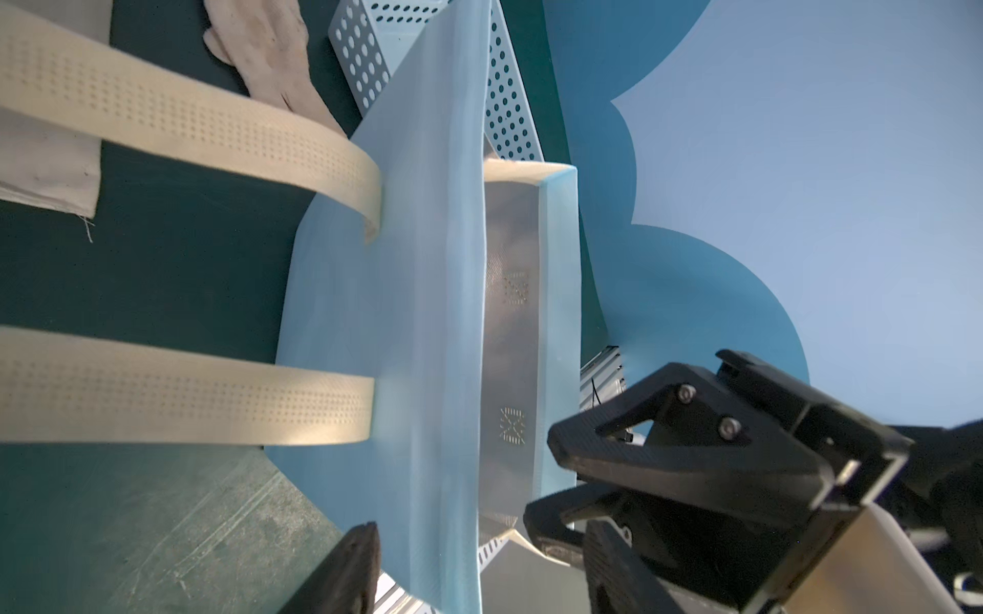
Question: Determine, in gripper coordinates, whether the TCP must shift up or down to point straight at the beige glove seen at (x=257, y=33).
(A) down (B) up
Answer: (B) up

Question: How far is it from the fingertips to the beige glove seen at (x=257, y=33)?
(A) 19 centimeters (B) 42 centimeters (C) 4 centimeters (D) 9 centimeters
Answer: (B) 42 centimeters

